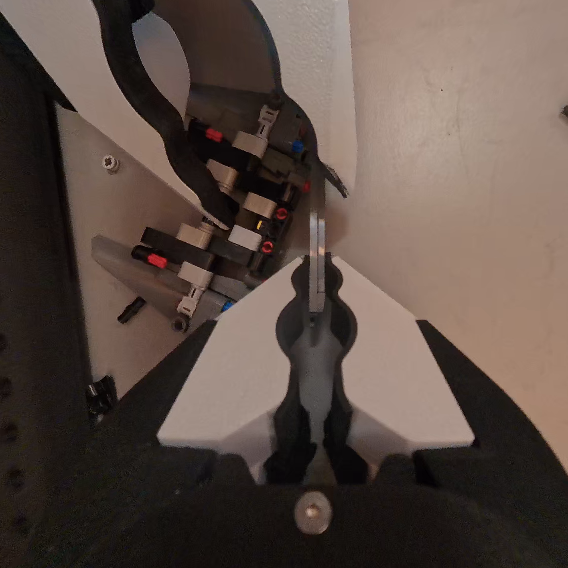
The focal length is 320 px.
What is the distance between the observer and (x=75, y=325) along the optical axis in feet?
0.59

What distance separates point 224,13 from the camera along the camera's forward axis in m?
0.17

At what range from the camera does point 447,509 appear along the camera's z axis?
0.154 ft

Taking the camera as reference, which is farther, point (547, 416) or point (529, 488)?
point (547, 416)

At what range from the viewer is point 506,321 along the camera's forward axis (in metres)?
0.13

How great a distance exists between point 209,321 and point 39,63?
0.09 meters

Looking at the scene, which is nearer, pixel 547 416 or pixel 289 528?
pixel 289 528

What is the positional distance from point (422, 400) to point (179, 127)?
0.12 m

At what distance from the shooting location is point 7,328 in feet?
0.56

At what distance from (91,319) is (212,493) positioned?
0.16 m

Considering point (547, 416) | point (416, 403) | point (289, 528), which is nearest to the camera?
point (289, 528)

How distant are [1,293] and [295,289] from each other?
0.507 ft

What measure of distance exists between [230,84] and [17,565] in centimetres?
25.5

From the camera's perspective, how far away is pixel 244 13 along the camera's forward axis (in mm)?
170

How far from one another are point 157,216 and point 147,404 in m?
0.13

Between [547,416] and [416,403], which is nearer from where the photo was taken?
[416,403]

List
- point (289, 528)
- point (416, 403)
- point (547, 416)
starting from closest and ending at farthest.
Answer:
point (289, 528), point (416, 403), point (547, 416)

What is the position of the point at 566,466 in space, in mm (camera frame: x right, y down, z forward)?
(120, 77, 123)

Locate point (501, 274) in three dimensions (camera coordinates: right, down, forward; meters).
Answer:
(0.097, -0.004, 0.134)

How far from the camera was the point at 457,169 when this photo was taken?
14.0cm

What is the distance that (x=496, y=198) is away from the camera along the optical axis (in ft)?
0.45

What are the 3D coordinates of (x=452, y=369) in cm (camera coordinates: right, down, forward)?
(4.2, 2.1, 7.5)

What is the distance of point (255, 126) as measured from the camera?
0.16 meters
